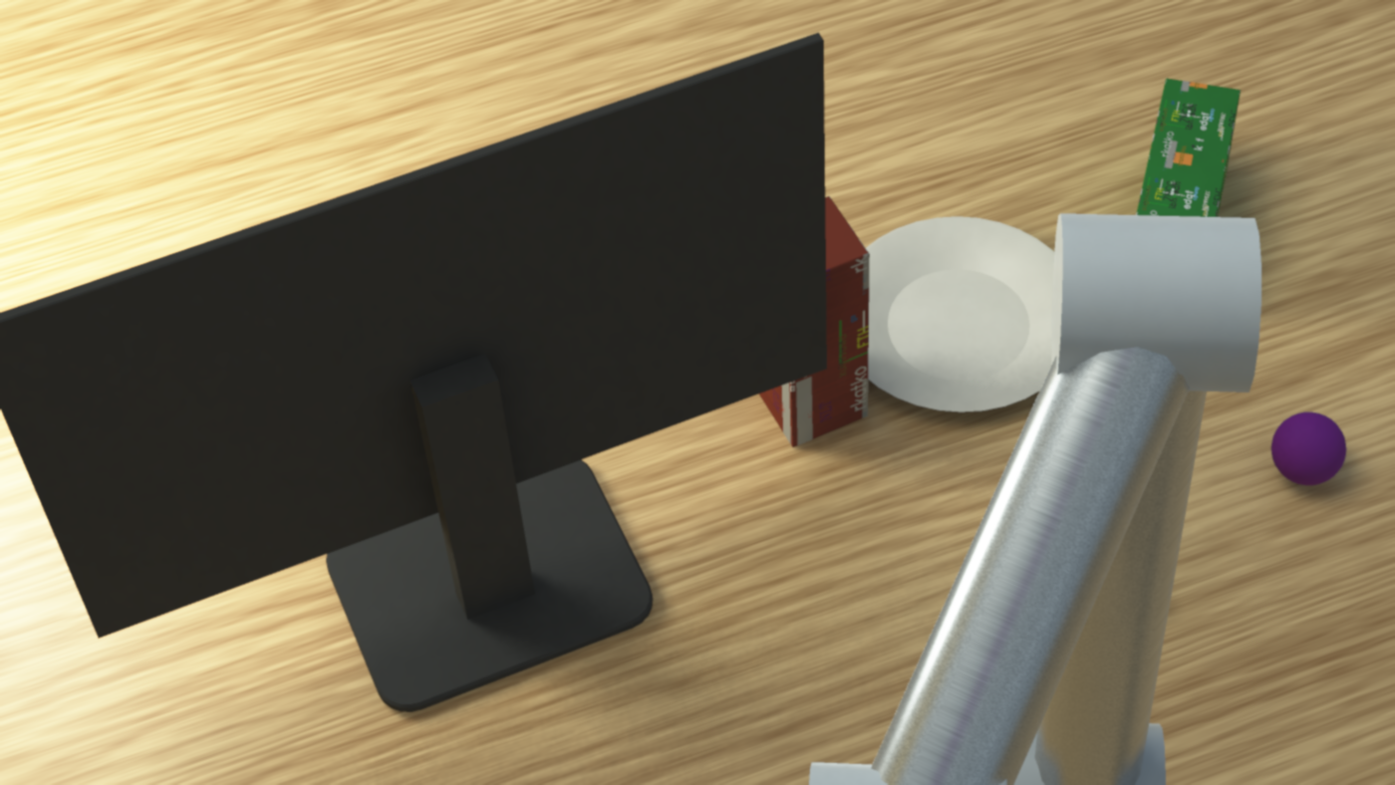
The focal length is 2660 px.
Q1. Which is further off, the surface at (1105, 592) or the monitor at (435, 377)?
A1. the monitor at (435, 377)

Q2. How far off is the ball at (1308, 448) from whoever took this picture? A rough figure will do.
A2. 7ft

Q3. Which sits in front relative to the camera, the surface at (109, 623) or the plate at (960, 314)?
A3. the surface at (109, 623)

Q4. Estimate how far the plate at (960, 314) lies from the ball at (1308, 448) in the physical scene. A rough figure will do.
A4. 1ft

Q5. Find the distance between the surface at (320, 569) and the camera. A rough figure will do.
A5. 7ft

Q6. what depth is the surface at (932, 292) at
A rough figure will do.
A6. 7ft

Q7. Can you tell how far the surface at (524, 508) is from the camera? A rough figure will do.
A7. 7ft

